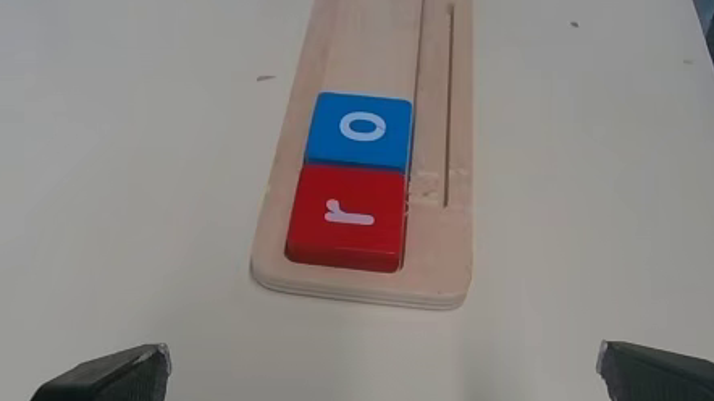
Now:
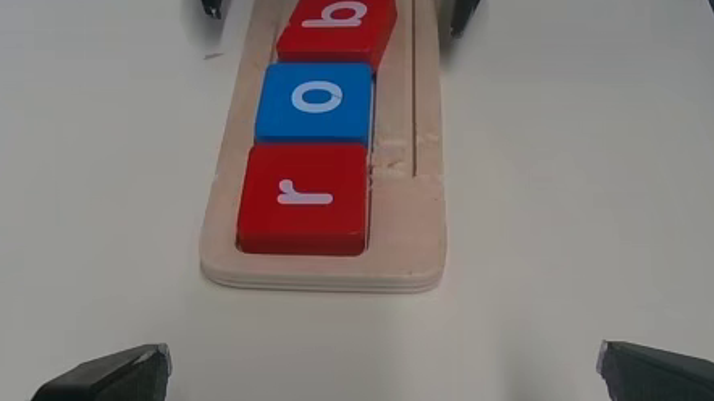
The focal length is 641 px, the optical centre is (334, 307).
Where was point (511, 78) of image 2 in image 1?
[535, 124]
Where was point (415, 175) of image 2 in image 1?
[447, 205]
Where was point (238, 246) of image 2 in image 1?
[286, 255]
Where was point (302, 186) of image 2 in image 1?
[347, 206]
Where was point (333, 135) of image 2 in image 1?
[376, 162]
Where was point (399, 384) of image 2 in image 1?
[423, 389]
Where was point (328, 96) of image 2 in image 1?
[373, 126]
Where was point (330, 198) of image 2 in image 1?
[371, 219]
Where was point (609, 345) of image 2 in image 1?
on the gripper
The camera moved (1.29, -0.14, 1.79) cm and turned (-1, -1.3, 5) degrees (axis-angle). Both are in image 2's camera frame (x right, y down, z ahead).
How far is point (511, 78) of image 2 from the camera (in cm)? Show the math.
In image 1: (535, 124)
Lens distortion: small
Without the rotation = (535, 124) rotated by (1, 1.3, -5) degrees = (535, 93)
Parallax in x = 535 - 511 = 24 px
Pixels from centre = 535 - 334 = 201 px
Depth = (focal length * move right - pixels from centre * move ahead) / parallax = (641 * 1.29 - 201 * 1.79) / 24 = (826.89 - 359.79) / 24 = 467.1 / 24 = 19.5 cm
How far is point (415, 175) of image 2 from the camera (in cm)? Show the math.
In image 1: (447, 205)
Lens distortion: small
Without the rotation = (447, 205) rotated by (1, 1.3, -5) degrees = (453, 183)
Parallax in x = 453 - 415 = 38 px
Pixels from centre = 453 - 334 = 119 px
Depth = (focal length * move right - pixels from centre * move ahead) / parallax = (641 * 1.29 - 119 * 1.79) / 38 = (826.89 - 213.01) / 38 = 613.88 / 38 = 16.2 cm
